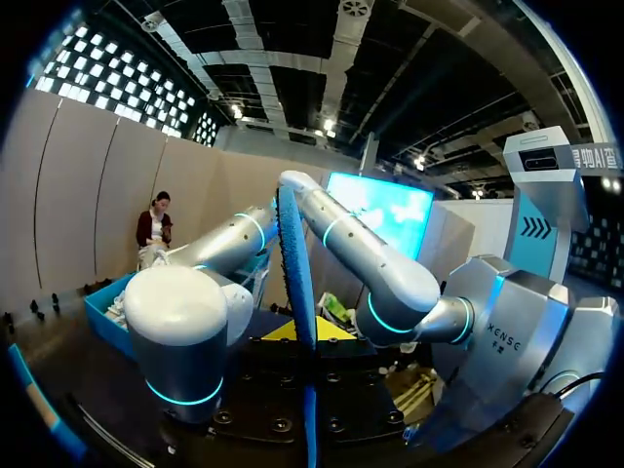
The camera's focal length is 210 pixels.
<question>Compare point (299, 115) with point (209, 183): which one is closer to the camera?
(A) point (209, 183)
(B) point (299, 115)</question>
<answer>A</answer>
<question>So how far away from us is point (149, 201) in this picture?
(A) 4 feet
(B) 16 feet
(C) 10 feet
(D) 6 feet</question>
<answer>D</answer>
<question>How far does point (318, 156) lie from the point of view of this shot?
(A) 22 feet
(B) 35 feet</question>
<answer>A</answer>
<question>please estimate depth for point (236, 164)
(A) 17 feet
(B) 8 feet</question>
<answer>B</answer>
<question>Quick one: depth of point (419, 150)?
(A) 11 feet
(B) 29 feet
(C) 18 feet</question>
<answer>C</answer>
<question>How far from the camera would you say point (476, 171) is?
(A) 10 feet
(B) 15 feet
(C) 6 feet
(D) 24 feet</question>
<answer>B</answer>
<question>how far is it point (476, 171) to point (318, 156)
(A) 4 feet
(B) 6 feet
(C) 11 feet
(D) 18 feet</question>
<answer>D</answer>
